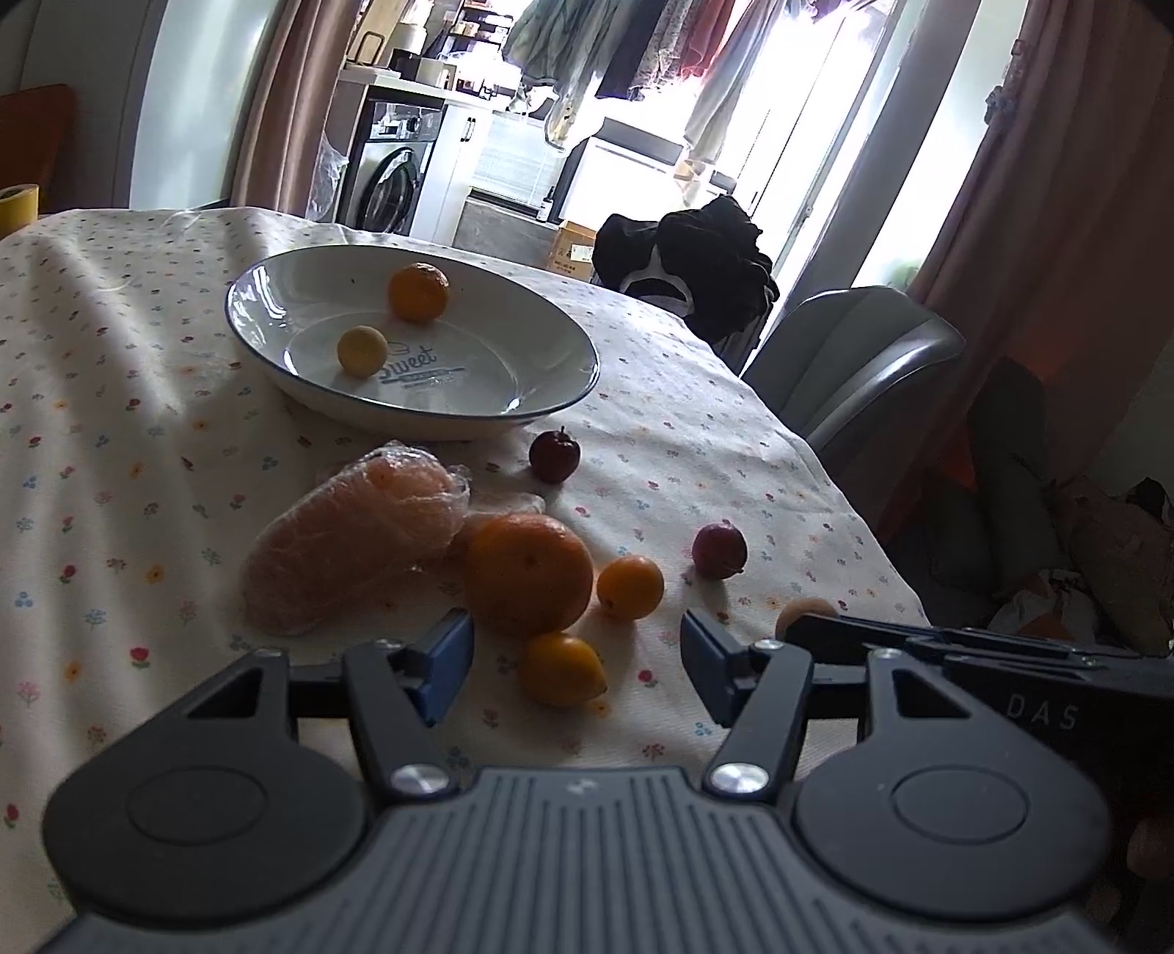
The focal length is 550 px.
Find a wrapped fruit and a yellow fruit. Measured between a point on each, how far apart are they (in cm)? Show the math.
Wrapped fruit: at (352, 539), depth ≈ 15.1 cm
Yellow fruit: at (561, 668), depth ≈ 15.9 cm
Gap across the image ≈ 7.3 cm
Depth gap = 15.9 - 15.1 = 0.8 cm
Total distance = √(gap across the image² + depth gap²) = √(7.3² + 0.8²) = 7.3 cm
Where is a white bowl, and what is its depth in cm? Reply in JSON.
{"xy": [543, 411], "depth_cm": 22.9}
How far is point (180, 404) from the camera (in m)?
0.20
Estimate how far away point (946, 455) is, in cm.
120.4
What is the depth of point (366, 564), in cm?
15.2
